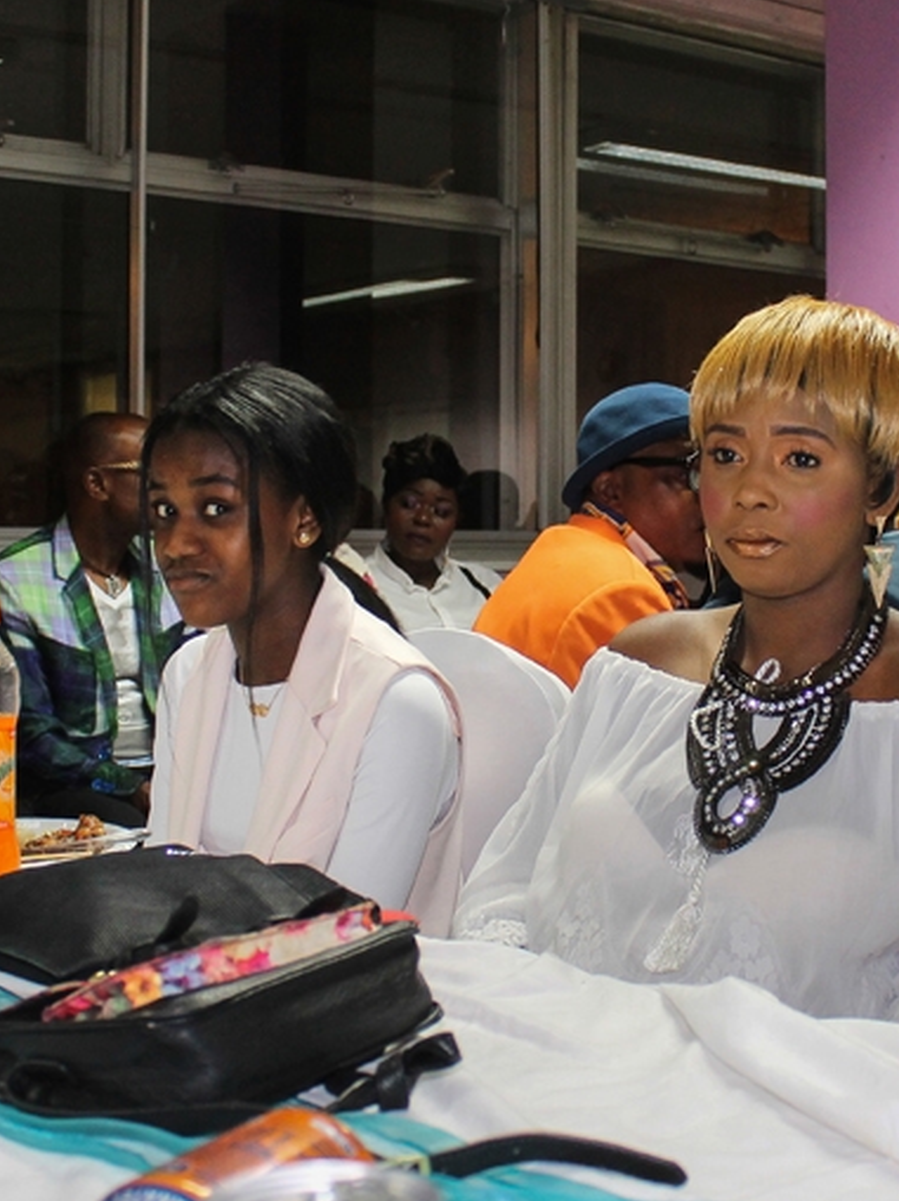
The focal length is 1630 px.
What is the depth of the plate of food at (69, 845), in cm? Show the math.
Opposite edges: (19, 840), (146, 831)
Real size ≈ 16.1 cm
Size in the image = √((146 − 19)² + (840 − 831)²) = 127 px
Distance from the camera = focal length × real size ÷ size in the image = 1630 × 16.1 ÷ 127 = 206.6 cm
